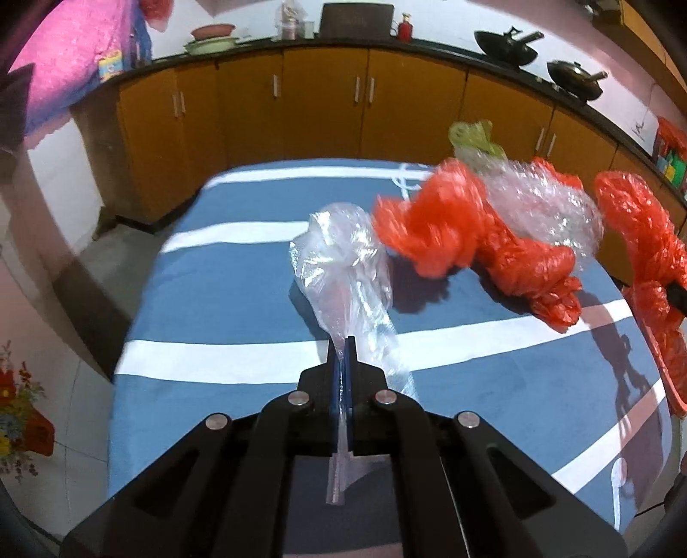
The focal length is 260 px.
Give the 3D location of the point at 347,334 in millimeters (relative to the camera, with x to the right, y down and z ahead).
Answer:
(2, 29, 137)

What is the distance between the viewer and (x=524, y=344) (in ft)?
0.548

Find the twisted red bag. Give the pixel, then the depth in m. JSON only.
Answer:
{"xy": [464, 223], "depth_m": 0.147}

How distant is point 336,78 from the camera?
2.798 feet

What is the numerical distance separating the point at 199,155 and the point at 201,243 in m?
1.187

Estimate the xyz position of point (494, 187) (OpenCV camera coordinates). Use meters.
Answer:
(0.145, -0.087, 0.213)

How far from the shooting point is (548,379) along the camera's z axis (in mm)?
145

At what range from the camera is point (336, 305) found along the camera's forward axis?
14.0 centimetres

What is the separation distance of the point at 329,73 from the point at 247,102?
0.438 metres

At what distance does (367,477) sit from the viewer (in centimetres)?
10.8

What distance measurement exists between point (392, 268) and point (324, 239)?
83mm

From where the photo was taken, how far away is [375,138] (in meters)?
1.004

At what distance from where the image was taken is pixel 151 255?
0.956 meters

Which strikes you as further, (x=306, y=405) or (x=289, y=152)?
(x=289, y=152)

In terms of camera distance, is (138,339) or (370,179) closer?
(138,339)

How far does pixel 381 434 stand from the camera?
6.7 cm

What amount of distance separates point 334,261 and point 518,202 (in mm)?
186

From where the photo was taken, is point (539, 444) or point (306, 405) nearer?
point (306, 405)
